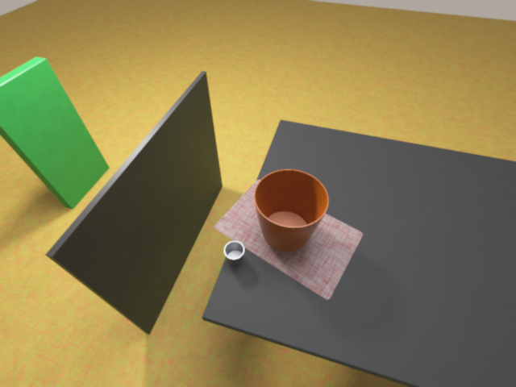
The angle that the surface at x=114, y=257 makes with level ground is 90°.
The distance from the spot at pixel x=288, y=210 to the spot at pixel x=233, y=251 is 24 centimeters.
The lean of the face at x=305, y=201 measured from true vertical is 9°.
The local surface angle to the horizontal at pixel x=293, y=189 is 82°.
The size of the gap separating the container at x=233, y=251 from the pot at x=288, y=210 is 7 centimeters.
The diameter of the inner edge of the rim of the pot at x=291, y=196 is 20 centimeters.
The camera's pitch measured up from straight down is 39°.
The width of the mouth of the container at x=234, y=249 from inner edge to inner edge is 5 centimeters.
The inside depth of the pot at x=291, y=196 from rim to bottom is 18 centimeters.
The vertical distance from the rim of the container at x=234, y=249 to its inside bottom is 5 centimeters.
